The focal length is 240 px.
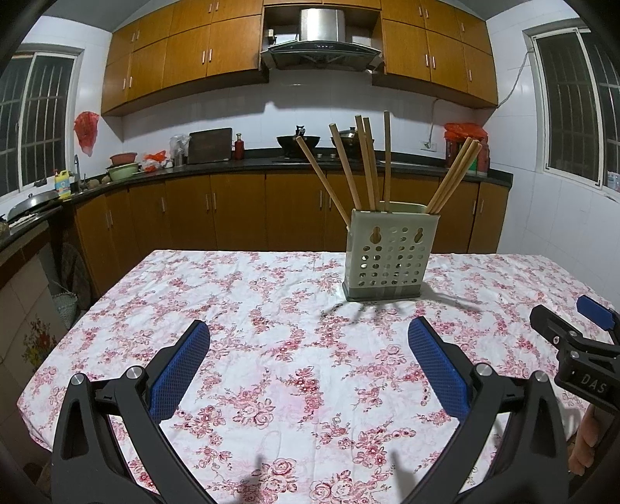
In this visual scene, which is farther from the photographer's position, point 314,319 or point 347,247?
point 347,247

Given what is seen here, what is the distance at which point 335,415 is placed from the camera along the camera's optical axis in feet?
0.622

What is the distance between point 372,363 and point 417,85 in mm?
2093

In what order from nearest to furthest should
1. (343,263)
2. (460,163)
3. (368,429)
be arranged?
(368,429)
(460,163)
(343,263)

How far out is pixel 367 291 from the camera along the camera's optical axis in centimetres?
36.5

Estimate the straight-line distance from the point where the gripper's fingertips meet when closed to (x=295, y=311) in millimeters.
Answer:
221

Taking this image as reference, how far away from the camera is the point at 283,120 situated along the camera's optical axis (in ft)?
5.956

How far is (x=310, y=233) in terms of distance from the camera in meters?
1.615

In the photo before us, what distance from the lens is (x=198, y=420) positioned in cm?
17.0

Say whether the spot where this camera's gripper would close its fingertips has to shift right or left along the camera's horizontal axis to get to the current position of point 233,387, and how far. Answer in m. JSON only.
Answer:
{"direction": "left", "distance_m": 0.080}

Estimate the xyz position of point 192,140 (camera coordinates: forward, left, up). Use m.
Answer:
(1.800, 1.047, 1.002)

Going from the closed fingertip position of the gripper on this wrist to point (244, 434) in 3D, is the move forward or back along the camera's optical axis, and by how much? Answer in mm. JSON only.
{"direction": "forward", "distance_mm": 35}

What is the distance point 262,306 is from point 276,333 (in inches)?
2.53

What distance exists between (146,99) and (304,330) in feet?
7.684

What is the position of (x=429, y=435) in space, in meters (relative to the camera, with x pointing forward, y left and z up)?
(0.155, -0.114, -0.174)

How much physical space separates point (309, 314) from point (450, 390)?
283 mm

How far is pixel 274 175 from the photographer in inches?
57.26

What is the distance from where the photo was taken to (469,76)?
1.252m

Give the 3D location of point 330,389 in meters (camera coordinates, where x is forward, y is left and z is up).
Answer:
(0.221, -0.022, -0.144)

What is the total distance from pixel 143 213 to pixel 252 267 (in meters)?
1.625

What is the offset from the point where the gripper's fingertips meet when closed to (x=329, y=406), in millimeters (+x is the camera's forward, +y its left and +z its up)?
(70, -20, -117)

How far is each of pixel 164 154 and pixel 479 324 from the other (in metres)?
2.501

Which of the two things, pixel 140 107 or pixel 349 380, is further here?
pixel 140 107

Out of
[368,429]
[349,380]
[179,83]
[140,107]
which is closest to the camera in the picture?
[368,429]

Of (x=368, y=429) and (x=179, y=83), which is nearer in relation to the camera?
(x=368, y=429)

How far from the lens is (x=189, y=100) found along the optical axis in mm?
1700

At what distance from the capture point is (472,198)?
1491 millimetres
